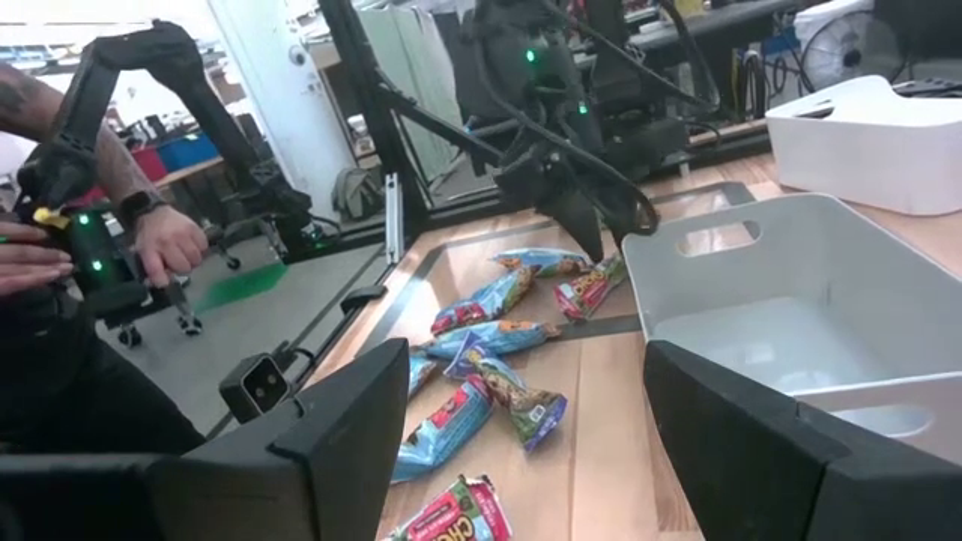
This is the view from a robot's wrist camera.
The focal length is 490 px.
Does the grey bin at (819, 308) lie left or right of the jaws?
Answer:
right
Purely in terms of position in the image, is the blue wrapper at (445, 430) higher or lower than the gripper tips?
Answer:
lower
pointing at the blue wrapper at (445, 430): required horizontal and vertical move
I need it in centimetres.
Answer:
left by 3.5, down by 15.4
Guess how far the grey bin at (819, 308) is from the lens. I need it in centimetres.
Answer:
34.7
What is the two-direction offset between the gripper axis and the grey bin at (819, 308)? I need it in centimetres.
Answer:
right by 23.1, down by 9.0
